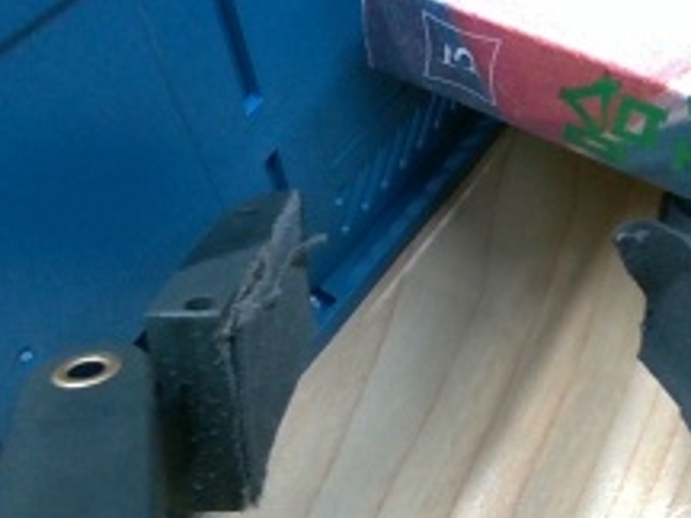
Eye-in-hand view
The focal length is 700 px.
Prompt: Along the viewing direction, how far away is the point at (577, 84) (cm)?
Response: 8.2 cm

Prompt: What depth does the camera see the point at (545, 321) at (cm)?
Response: 13.5 cm

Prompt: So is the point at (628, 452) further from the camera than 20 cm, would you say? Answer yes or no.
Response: no

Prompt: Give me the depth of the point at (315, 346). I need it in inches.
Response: 5.3 in

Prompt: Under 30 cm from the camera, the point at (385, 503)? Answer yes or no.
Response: yes

